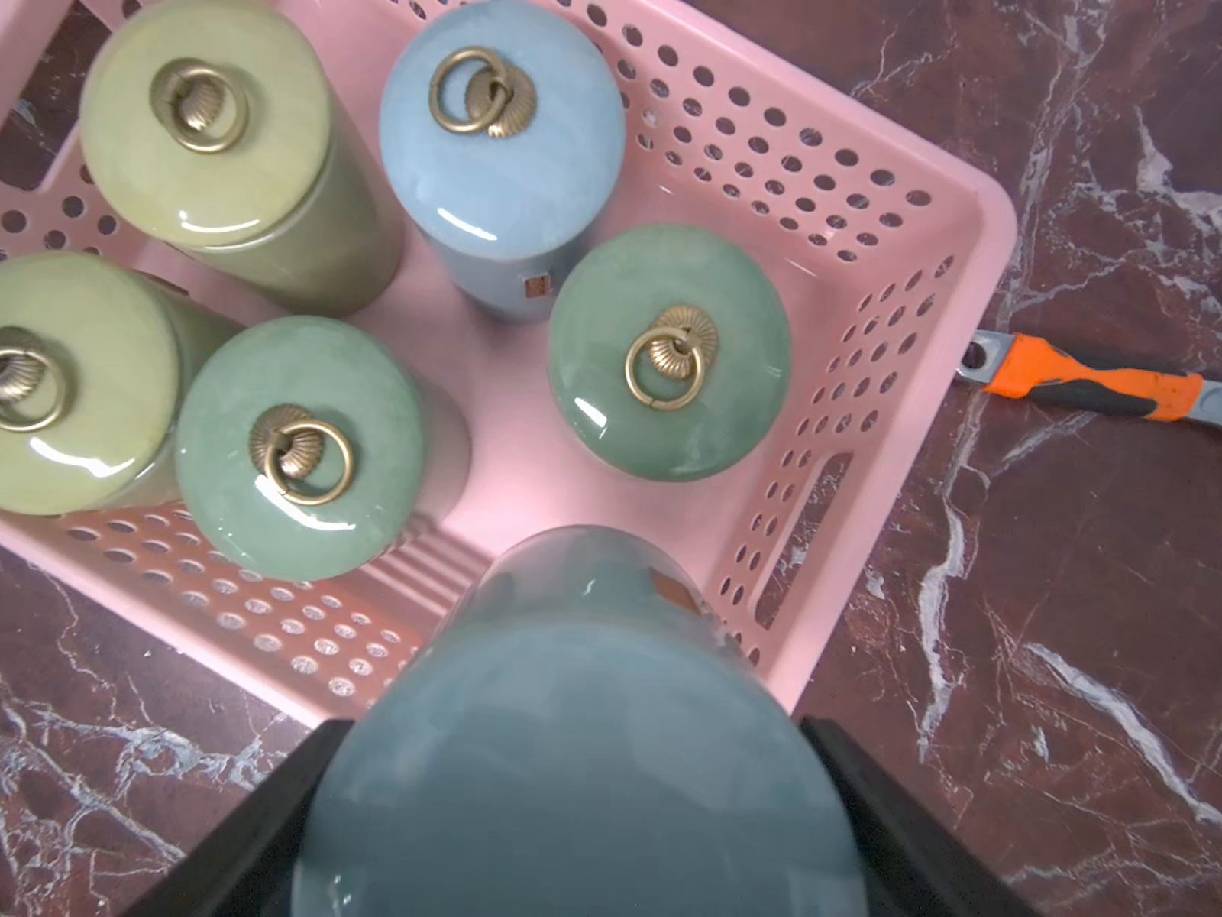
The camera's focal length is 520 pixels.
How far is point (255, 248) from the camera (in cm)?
17.2
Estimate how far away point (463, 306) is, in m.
0.250
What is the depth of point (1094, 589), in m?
0.254
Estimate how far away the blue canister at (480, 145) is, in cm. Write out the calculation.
Physical span ≈ 7.7 cm
Edge pixels: (382, 102), (607, 200)
Apparent span = √((607 - 382)² + (200 - 102)²) = 245 px
Depth = focal length × physical span / apparent span = 520 × 7.7 / 245 = 16.3 cm
